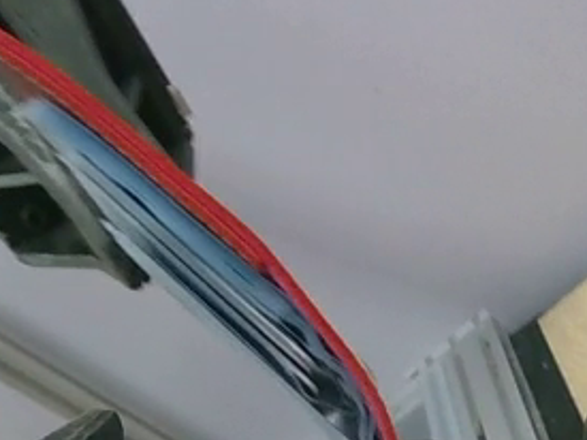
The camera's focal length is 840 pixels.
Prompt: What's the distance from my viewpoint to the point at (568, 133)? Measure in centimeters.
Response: About 66.2 cm.

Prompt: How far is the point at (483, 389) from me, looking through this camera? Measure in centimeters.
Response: Approximately 68.2 cm.

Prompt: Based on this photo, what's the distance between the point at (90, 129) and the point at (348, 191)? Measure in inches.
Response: About 22.0 in.

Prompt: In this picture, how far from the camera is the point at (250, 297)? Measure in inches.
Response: 5.1 in.

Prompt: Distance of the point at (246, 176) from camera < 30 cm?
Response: No.

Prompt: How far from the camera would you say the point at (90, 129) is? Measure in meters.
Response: 0.133 m or so.

